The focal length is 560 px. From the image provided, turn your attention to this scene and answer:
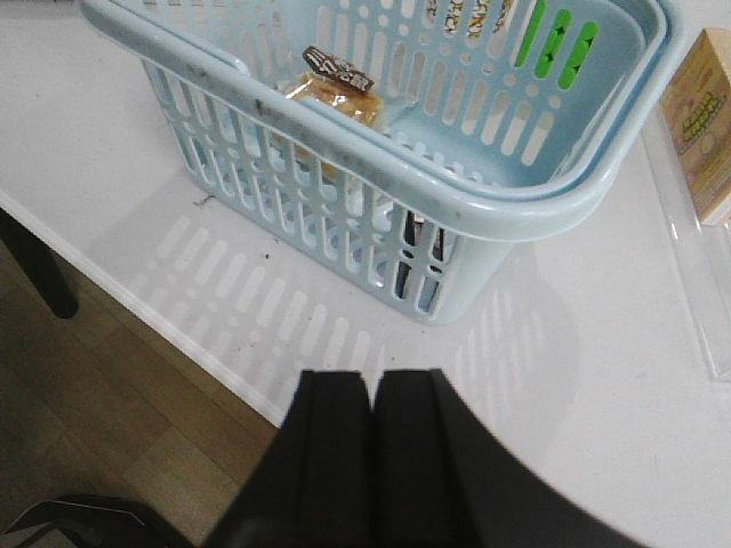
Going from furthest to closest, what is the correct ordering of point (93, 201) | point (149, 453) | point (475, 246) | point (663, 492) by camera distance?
point (149, 453)
point (93, 201)
point (663, 492)
point (475, 246)

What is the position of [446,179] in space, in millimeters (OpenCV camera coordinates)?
(36, -35, 242)

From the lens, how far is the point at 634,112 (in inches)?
10.88

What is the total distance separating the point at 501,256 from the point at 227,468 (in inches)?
36.49

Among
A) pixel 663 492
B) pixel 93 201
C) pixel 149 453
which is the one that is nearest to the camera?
pixel 663 492

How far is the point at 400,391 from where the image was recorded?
0.107m

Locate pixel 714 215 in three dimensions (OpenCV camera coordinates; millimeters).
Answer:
(288, -37, 464)

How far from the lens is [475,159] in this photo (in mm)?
488

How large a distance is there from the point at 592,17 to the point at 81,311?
46.74 inches

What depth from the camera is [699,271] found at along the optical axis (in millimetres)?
457

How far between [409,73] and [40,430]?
1035mm

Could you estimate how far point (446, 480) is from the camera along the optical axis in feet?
0.267

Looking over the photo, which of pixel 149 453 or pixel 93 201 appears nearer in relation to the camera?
pixel 93 201

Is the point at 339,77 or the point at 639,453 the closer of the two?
the point at 639,453

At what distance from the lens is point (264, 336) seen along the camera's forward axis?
400 mm

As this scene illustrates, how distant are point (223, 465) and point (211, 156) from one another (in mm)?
852

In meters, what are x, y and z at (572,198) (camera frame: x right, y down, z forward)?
(0.091, -0.027, 0.244)

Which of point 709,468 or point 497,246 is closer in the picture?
point 497,246

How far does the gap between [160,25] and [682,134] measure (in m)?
0.447

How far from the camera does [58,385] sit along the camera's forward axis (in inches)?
45.29

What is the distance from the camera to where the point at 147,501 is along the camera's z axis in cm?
104.5

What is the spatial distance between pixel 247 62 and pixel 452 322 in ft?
0.893

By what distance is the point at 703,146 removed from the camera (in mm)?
475
